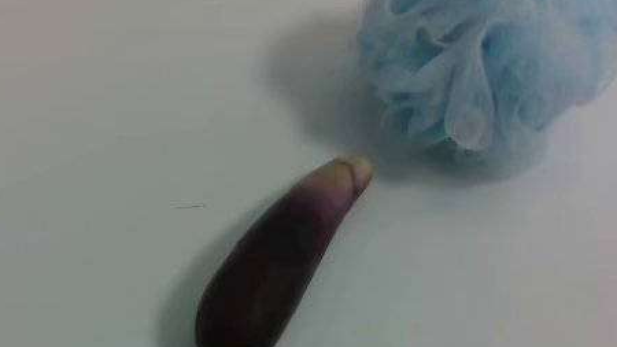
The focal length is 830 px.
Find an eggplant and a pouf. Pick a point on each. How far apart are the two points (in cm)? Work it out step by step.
Eggplant: at (272, 272), depth ≈ 38.7 cm
Pouf: at (484, 51), depth ≈ 40.6 cm
Gap in the image plane ≈ 14.9 cm
Depth gap = 40.6 − 38.7 = 1.9 cm
Distance = √(gap in the image plane² + depth gap²) = √(14.9² + 1.9²) = 15.0 cm
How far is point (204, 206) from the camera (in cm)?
45.7
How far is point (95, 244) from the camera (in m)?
0.441
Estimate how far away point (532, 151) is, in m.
0.483
